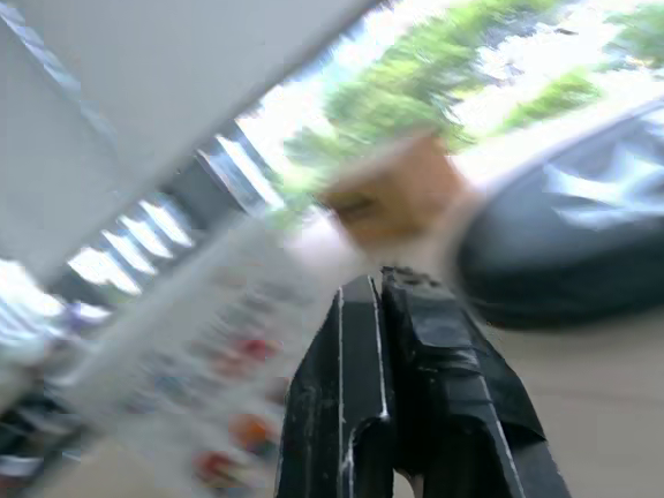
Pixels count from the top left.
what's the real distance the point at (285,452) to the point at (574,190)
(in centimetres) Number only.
31.0
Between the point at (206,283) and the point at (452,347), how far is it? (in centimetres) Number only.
24.2
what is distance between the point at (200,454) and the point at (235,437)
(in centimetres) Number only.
2.5
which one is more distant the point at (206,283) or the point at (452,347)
point at (206,283)
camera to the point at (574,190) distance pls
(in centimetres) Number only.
30.9
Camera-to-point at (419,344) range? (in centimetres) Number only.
6.5
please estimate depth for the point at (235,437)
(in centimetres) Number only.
30.9
